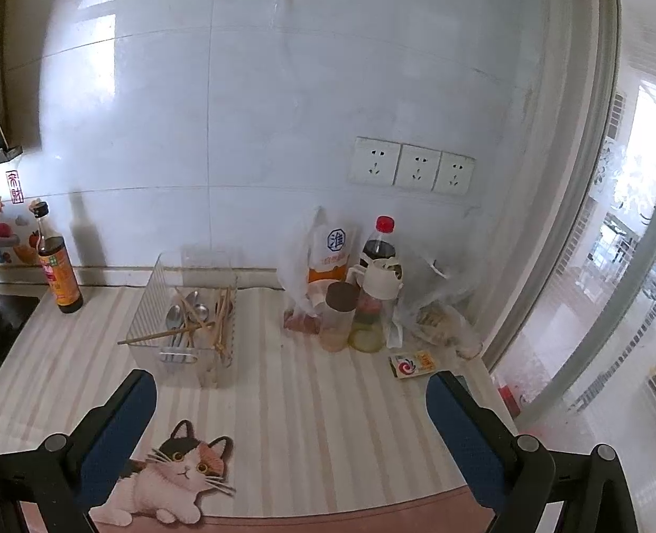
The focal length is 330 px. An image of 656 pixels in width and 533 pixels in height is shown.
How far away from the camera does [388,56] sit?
1.497ft

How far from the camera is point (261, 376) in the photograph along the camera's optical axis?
502 millimetres

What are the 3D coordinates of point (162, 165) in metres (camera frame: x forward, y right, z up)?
(0.501, -0.288, 0.184)

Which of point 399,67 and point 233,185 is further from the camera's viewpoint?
point 233,185

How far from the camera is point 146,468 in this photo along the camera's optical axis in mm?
324

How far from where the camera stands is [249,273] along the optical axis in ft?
2.178

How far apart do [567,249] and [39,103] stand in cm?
101.4

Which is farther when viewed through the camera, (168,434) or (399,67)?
(399,67)

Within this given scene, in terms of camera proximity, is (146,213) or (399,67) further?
(146,213)

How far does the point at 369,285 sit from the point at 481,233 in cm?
34.1

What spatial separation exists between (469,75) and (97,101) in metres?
0.662

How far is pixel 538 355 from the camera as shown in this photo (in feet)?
1.811

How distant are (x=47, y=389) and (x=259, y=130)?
578mm

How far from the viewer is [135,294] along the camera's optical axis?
0.603 meters

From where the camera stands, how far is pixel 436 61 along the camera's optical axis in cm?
46.7

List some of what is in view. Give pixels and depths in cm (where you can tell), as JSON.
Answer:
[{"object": "clear plastic bin", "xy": [156, 291]}, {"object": "small packet", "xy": [413, 363], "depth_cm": 56.2}]

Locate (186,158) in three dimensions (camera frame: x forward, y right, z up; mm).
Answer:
(506, -242, 191)

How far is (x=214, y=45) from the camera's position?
1.320 feet
